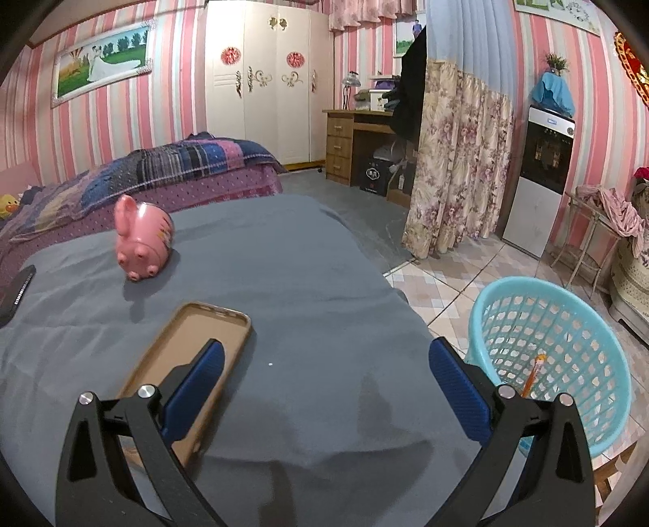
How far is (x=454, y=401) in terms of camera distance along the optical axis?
0.257 feet

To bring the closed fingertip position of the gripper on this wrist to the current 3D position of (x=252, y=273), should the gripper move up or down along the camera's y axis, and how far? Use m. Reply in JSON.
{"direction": "up", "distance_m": 0.029}

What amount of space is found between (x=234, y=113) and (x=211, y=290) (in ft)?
8.307

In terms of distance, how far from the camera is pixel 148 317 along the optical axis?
0.199 metres

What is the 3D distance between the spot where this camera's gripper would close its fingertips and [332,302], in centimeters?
10.1

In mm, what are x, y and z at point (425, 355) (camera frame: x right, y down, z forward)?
(80, 71, 180)

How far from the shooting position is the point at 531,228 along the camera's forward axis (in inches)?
49.84

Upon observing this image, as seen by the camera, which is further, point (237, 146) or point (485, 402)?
point (237, 146)

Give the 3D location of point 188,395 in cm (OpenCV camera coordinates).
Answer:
(-5.0, 4.7, 7.3)

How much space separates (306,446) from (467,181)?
4.124 ft

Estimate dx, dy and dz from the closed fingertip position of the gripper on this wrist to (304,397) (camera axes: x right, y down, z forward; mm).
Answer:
(-15, 52, 22)

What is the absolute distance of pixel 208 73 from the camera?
167.0 centimetres

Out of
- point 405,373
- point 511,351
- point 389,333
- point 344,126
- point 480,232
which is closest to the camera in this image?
point 405,373

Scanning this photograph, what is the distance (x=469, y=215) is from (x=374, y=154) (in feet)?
4.085

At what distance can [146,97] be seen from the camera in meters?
1.757

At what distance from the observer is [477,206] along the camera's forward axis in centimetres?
121.6

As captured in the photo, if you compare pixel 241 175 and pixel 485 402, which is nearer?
pixel 485 402

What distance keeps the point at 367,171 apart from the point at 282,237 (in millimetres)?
2010

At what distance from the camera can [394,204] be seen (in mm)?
1915

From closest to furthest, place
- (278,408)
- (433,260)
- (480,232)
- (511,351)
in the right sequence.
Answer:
(278,408) → (511,351) → (433,260) → (480,232)

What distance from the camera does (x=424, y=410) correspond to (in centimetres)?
14.0

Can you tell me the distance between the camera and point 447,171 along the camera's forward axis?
0.953 metres

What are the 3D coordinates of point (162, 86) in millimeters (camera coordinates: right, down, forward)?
(-1834, -2035, 1807)

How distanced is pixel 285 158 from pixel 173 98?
1.603m

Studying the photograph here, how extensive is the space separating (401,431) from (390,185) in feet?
6.775

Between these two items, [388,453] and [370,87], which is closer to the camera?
[388,453]

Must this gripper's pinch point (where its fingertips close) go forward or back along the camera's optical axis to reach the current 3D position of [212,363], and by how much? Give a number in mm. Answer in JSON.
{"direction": "back", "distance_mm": 32}
